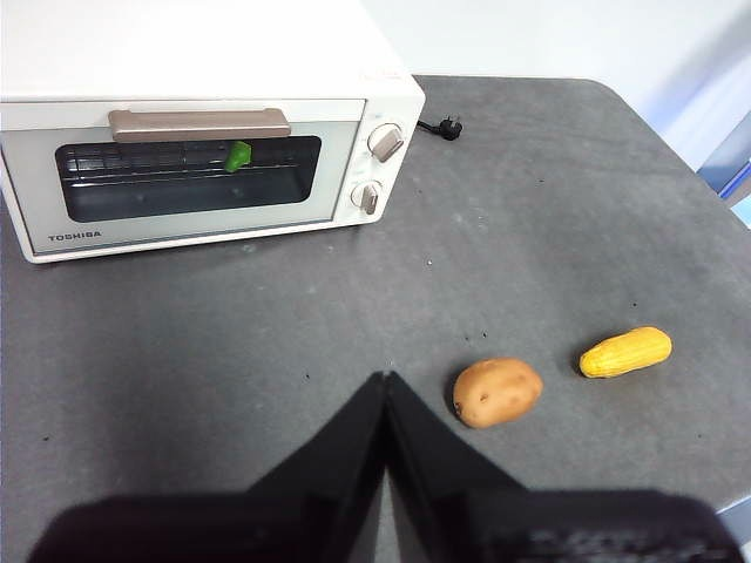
**Question:** What is the distance between the camera and the beige handle?
**Answer:** 39.6 centimetres.

**Question:** Need the beige handle's length.
**Answer:** 13.0 centimetres.

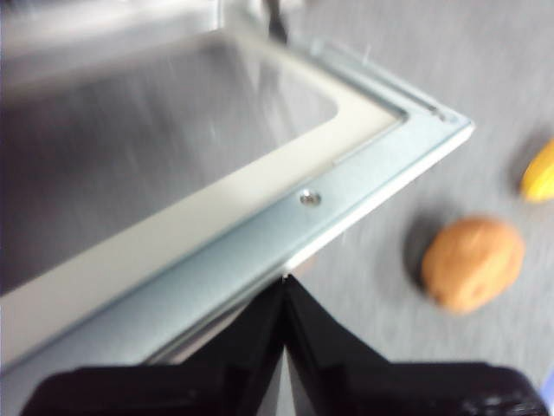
**Question:** What is the distance between the camera and the potato?
**Answer:** 28.2 centimetres.

